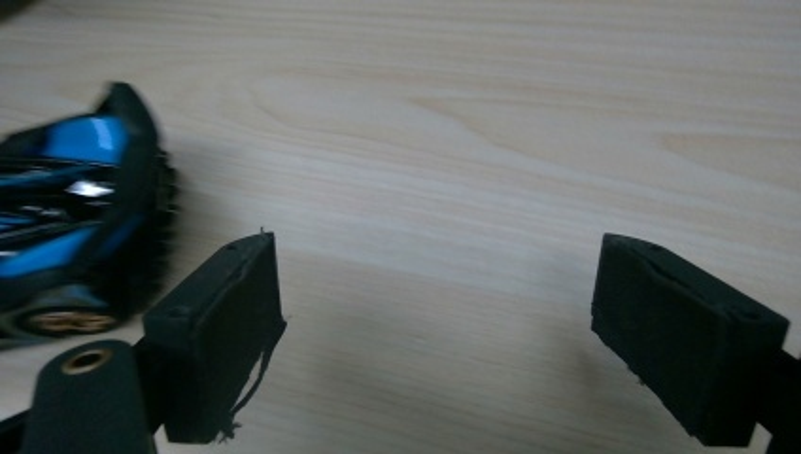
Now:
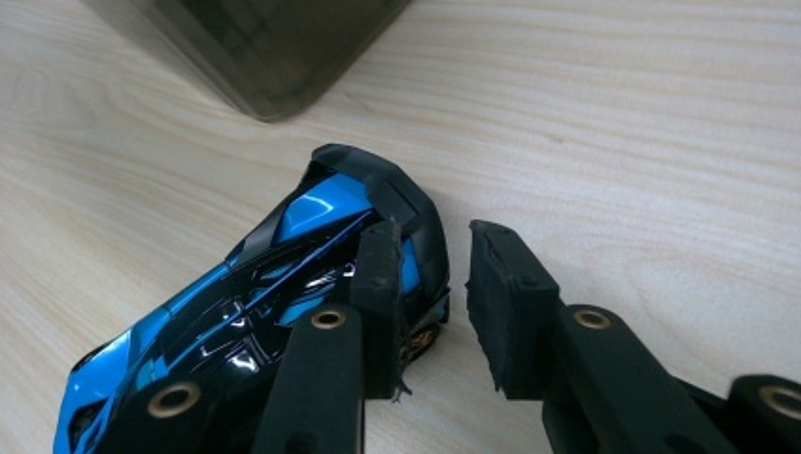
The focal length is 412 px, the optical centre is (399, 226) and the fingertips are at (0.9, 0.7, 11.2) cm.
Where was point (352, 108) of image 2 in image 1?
[54, 15]
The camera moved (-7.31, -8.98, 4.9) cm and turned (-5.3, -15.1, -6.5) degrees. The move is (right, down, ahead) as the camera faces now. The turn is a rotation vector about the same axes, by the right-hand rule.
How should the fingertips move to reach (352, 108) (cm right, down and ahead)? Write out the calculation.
Match in image 1: (54, 15)
Lens distortion: small
With the camera's turn undone = (54, 15) rotated by (5.3, 15.1, 6.5) degrees = (220, -27)
Disparity in y = -27 - 108 = -135 px
Pixels from centre = -27 - 226 = -253 px
Depth = (focal length * move down - pixels from centre * move ahead) / disparity = (412 * (-8.98) - (-253) * 4.9) / (-135) = (-3699.76 - (-1239.7)) / (-135) = -2460.06 / (-135) = 18.2 cm
Right of the camera = (x - centre x) * depth / focal length = (352 - 399) * 18.2 / 412 = -2.1 cm
Down from the camera = (y - centre y) * depth / focal length = (108 - 226) * 18.2 / 412 = -5.2 cm
From the fingertips = (right, down, depth) - fingertips = (-2.1, -5.2, 18.2) - (0.9, 0.7, 11.2) = (-3.0, -5.9, 7.0) cm
Between the fingers? no
